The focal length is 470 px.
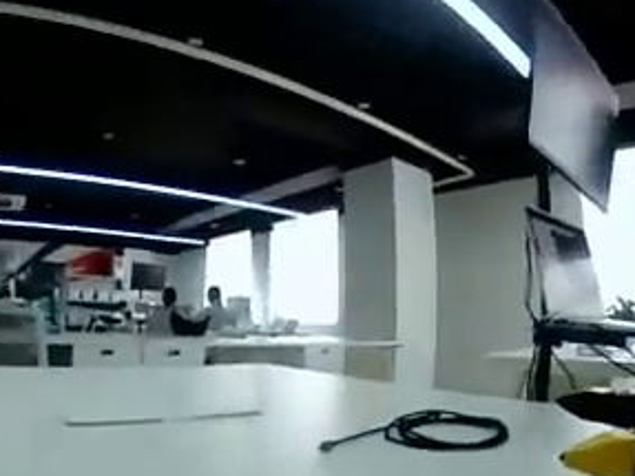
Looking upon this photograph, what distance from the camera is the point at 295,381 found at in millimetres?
986

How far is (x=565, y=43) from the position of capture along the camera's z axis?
2.959 feet

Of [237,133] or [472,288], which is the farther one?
[472,288]

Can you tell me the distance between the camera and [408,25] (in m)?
2.938

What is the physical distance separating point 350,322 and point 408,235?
3.690 ft

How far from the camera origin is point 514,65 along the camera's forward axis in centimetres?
284.5

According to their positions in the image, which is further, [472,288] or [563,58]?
[472,288]

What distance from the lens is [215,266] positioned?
6214 mm

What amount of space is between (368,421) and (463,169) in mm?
4993

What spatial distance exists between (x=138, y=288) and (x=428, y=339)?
3464 millimetres

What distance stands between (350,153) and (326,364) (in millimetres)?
2519

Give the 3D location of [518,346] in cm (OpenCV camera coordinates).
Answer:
(228.4, 110.3, 476.0)

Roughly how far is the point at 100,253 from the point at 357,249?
126.33 inches

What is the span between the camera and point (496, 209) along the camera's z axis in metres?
5.356

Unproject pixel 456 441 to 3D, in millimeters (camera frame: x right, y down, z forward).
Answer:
(176, 233, 504)

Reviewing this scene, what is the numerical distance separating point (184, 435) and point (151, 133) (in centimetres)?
420.3

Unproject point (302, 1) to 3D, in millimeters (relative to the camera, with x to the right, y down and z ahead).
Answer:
(-33, -1498, 2685)

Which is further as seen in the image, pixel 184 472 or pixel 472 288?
pixel 472 288

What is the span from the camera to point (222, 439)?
1.574ft

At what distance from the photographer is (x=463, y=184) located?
572.3 centimetres

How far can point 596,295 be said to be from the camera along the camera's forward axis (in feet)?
3.391

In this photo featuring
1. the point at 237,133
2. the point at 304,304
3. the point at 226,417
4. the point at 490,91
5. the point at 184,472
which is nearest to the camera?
the point at 184,472

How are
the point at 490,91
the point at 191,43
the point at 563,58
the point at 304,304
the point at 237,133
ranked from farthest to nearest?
the point at 304,304 → the point at 237,133 → the point at 490,91 → the point at 191,43 → the point at 563,58
